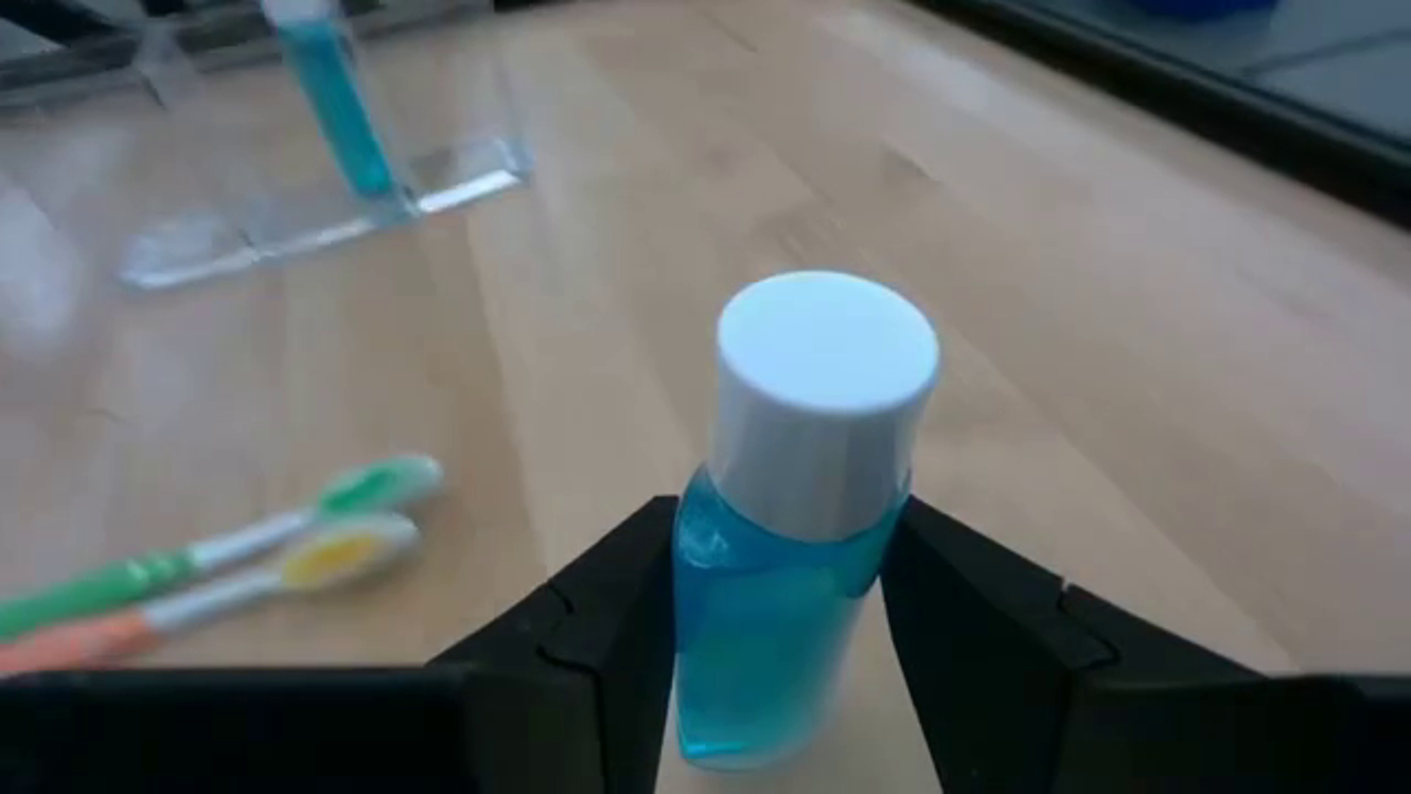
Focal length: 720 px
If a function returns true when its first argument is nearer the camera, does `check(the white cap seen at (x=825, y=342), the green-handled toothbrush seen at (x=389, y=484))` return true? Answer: yes
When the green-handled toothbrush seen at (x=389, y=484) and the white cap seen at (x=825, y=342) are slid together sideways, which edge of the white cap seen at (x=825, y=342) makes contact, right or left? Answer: left
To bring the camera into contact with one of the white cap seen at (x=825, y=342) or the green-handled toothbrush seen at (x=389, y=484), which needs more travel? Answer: the green-handled toothbrush
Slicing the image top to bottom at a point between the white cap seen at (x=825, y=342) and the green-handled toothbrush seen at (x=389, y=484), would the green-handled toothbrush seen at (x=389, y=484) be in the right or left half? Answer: left
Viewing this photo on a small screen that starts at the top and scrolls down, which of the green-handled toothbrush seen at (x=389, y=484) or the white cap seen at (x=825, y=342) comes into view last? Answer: the green-handled toothbrush
